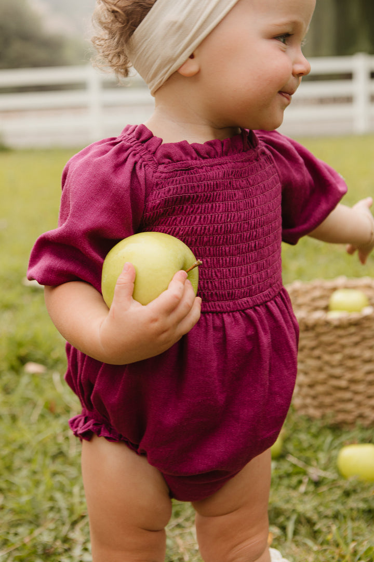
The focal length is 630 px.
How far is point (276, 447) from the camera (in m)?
2.318
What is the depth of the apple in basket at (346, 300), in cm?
256.1
